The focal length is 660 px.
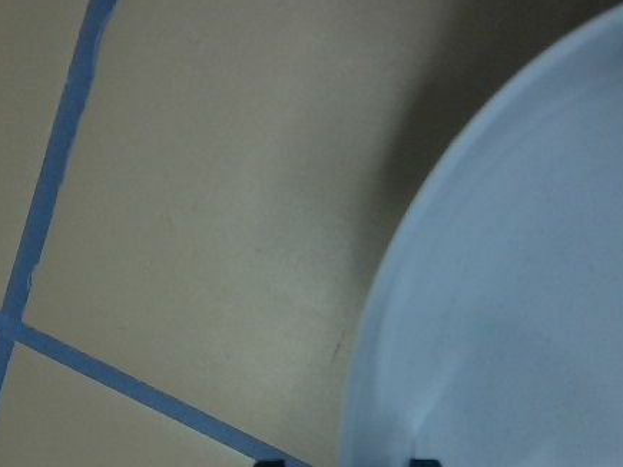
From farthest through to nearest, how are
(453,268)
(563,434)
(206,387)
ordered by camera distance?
1. (206,387)
2. (563,434)
3. (453,268)

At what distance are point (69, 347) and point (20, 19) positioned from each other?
0.129 meters

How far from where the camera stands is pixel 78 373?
276 mm

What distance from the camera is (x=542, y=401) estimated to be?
0.760ft

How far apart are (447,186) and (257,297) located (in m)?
0.092

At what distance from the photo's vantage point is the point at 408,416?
21.6cm

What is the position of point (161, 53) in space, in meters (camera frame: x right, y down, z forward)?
(-0.053, -0.063, 0.236)

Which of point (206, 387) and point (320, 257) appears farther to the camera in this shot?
point (206, 387)

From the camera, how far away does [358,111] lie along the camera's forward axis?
0.752 feet

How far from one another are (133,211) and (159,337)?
0.171 ft

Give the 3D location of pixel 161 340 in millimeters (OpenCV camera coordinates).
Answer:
(-61, 43, 265)

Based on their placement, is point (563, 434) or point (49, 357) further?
point (49, 357)

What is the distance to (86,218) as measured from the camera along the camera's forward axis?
25.7 centimetres

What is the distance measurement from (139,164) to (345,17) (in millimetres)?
91

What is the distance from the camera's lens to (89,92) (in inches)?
9.62

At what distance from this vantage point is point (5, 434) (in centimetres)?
29.1

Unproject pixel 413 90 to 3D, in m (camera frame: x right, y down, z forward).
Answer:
(0.034, -0.047, 0.225)

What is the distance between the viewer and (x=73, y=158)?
0.252 metres

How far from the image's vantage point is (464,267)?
213 millimetres

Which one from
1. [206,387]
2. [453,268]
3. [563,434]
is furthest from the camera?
[206,387]

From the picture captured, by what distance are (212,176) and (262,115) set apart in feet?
0.097

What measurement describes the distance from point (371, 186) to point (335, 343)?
0.062m

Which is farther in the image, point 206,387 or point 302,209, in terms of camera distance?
point 206,387
